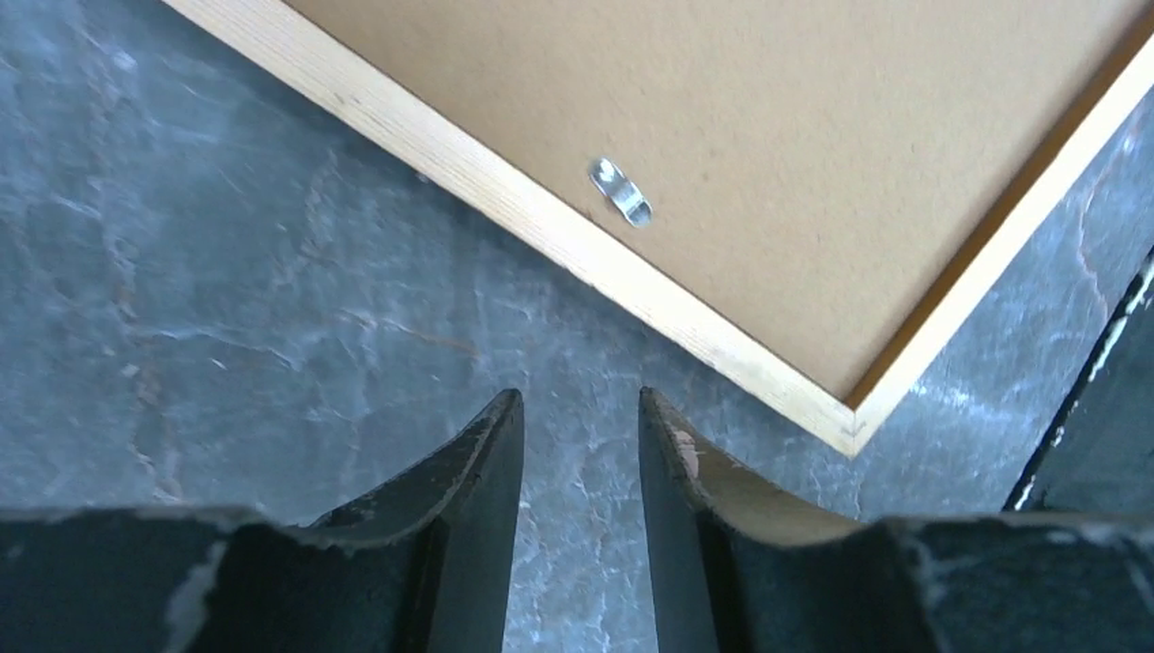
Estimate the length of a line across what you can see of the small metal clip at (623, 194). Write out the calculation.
Actual span ≈ 2.4 cm
Edges: (593, 161), (648, 222)
Span in pixels = √((648 − 593)² + (222 − 161)²) = 82 px
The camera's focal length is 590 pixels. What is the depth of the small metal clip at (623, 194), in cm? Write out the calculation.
Depth = focal length × actual span / span in pixels = 590 × 2.4 / 82 = 17.3 cm
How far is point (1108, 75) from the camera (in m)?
0.19
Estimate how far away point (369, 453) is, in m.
0.19
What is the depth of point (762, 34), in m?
0.17
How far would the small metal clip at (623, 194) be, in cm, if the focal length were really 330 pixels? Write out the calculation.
Depth = focal length × actual span / span in pixels = 330 × 2.4 / 82 = 9.7 cm
